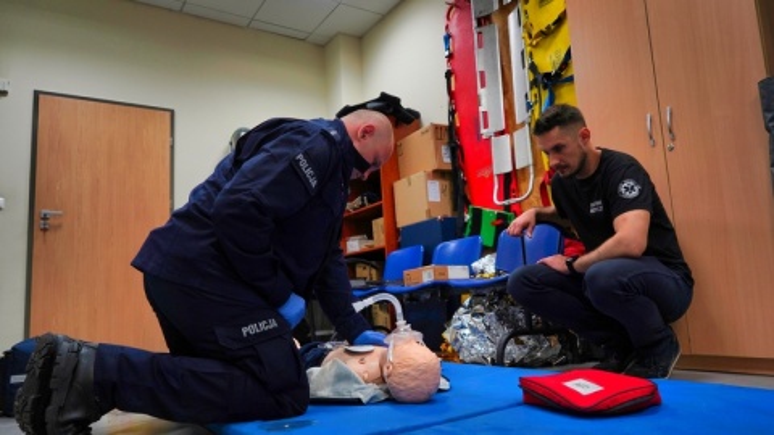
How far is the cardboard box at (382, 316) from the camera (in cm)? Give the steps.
Edge pixels: (386, 302), (386, 330)
Actual size ≈ 22.6 cm
Size in pixels = 330 - 302 = 28 px
Focal length ≈ 530 px
Depth = focal length * actual size / size in pixels = 530 * 22.6 / 28 = 427.8 cm
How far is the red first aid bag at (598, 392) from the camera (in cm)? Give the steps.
Edge pixels: (521, 391), (659, 391)
Actual size ≈ 32.6 cm
Size in pixels = 659 - 521 = 138 px
Depth = focal length * actual size / size in pixels = 530 * 32.6 / 138 = 125.2 cm
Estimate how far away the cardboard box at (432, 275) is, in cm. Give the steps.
Edge pixels: (402, 277), (469, 269)
Actual size ≈ 38.2 cm
Size in pixels = sqrt((469 - 402)^2 + (277 - 269)^2) = 67 px
Depth = focal length * actual size / size in pixels = 530 * 38.2 / 67 = 302.2 cm
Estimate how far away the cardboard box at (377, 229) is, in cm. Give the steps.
Edge pixels: (377, 217), (379, 245)
Actual size ≈ 24.0 cm
Size in pixels = sqrt((379 - 377)^2 + (245 - 217)^2) = 28 px
Depth = focal length * actual size / size in pixels = 530 * 24.0 / 28 = 454.3 cm
